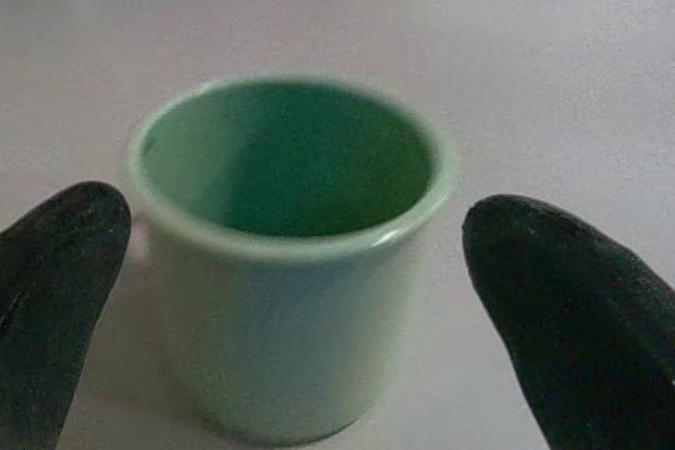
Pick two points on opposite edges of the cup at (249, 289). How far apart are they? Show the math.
Physical span ≈ 11.3 cm
Edge pixels: (204, 419), (322, 79)
Span in the image = √((322 − 204)² + (419 − 79)²) = 360 px
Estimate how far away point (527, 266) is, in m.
0.085
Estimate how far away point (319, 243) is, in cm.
12.3
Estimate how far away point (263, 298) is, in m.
0.129
